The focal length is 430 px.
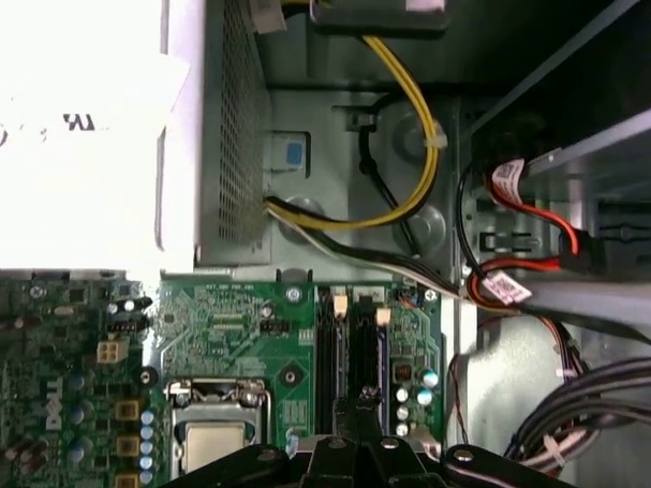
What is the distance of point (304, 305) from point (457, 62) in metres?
0.14

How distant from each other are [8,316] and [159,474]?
111mm

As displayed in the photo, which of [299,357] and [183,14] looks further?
[299,357]

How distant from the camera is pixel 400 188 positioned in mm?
242

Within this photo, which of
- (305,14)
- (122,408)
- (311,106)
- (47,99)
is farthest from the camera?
(311,106)

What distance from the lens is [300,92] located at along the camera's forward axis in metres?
0.24

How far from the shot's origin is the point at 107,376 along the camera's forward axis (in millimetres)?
220

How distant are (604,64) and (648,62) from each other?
0.02 metres

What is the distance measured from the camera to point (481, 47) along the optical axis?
185mm

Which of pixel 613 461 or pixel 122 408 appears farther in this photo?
pixel 613 461

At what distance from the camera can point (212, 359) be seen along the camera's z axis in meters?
0.22

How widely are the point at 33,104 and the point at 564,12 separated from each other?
169mm

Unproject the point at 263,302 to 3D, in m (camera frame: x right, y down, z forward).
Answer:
(-0.033, 0.031, 0.225)

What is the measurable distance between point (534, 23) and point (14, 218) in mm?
179

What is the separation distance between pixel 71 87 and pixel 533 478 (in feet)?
0.41

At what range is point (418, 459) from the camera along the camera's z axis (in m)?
0.10

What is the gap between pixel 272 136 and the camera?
241 millimetres

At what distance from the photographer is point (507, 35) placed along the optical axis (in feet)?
0.57

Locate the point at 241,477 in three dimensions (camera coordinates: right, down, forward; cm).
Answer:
(-1.9, 5.2, 9.4)

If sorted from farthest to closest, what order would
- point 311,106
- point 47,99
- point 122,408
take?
point 311,106, point 122,408, point 47,99

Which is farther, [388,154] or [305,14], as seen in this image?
[388,154]

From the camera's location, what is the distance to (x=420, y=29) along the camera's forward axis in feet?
0.30

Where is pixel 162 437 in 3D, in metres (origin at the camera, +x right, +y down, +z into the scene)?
(-0.084, 0.099, 0.216)
